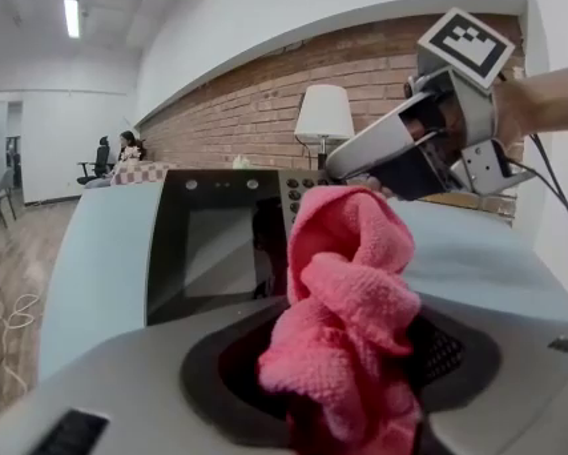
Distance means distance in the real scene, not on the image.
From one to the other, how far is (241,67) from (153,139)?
2.30 metres

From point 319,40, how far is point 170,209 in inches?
38.69

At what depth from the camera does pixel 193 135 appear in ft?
5.29

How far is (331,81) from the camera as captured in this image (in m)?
0.67

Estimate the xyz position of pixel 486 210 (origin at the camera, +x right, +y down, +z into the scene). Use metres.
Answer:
(0.610, -0.031, 0.421)

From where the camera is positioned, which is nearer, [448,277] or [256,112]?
[448,277]

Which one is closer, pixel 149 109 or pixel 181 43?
pixel 181 43

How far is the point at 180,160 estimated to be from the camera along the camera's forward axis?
1904 millimetres

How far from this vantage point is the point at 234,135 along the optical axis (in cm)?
118.3

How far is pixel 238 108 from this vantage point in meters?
1.12

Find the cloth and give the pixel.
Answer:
[345,314]

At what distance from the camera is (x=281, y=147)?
3.069ft

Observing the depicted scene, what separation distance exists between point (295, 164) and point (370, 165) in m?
0.79

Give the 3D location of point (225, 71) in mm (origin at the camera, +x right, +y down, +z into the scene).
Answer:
(-425, -982, 1074)

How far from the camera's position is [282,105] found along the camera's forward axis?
2.882 ft

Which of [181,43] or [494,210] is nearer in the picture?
[494,210]

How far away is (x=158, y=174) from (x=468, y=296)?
2.20 metres

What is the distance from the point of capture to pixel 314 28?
566mm
